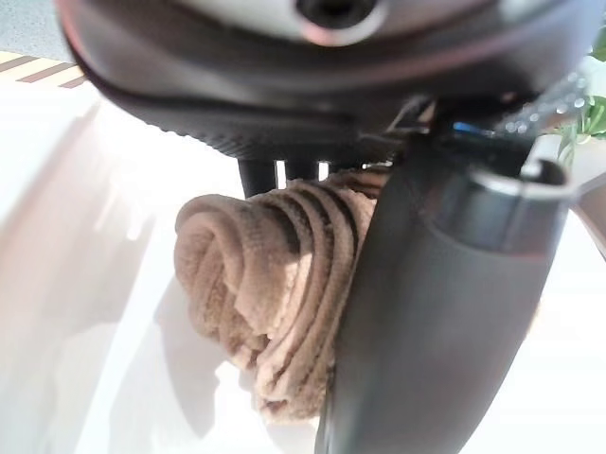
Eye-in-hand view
What's the distance to the surface at (496,184) from the camera position in cm? No need to be exact.
5
Guess how far the surface at (458,116) is from the lens. In cm, please. No need to be exact.
5
Of the surface at (63,282) and the surface at (353,422), which one is farther from the camera?
surface at (63,282)
Please report the distance between the lens and the surface at (366,328). In cm, please. No need to be exact.
6
the depth at the surface at (399,401) in cm? No need to be exact.
6
How far away does the surface at (350,157) sit from the point where this was shot in cm? No need to be exact.
8
